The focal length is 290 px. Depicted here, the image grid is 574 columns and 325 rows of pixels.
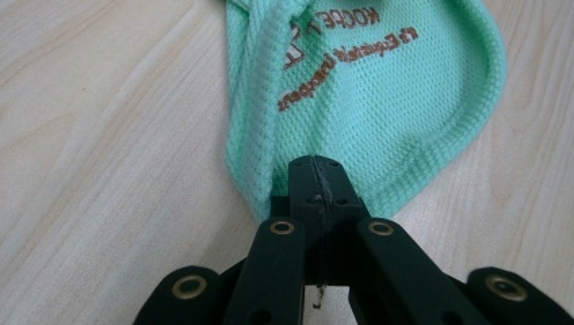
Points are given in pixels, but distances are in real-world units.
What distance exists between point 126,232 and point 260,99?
6.6 centimetres

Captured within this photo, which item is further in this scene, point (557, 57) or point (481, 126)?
point (557, 57)

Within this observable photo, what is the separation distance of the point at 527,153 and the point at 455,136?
38 millimetres

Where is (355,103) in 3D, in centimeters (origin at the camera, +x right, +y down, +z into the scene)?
(2.6, -2.2, 11.1)

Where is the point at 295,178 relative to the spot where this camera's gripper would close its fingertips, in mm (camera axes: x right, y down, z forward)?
(-7, -3, -25)

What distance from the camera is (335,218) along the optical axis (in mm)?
77

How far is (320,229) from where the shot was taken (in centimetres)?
7.7

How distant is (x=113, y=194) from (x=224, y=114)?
0.167 feet

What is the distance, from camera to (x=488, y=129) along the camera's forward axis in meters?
0.136

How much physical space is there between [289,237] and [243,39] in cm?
9.6

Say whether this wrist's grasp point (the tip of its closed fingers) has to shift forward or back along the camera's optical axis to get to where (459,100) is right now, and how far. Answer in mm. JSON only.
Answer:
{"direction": "forward", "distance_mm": 24}

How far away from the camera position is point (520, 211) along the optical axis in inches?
4.96

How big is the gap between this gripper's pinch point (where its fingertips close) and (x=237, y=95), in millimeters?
44

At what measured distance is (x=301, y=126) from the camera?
103 mm

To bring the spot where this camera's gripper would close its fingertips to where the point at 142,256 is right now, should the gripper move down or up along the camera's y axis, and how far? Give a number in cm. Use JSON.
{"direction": "down", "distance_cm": 2.5}

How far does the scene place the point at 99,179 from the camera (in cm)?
10.7

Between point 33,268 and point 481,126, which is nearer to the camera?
point 33,268

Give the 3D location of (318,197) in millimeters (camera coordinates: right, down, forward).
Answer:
(9, 9, 80)

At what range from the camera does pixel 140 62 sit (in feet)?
0.404

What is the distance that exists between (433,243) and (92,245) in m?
0.127

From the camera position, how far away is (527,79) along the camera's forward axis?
0.487 ft

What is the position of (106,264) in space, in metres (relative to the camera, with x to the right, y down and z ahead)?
(-0.062, 0.035, 0.099)

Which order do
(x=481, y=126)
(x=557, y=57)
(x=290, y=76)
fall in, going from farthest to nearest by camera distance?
(x=557, y=57)
(x=481, y=126)
(x=290, y=76)

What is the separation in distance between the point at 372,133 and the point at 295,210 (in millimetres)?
50

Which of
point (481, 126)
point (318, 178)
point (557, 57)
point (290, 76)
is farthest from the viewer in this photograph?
point (557, 57)

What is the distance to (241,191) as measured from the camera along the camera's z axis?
0.106m

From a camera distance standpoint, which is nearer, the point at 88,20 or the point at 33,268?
the point at 33,268
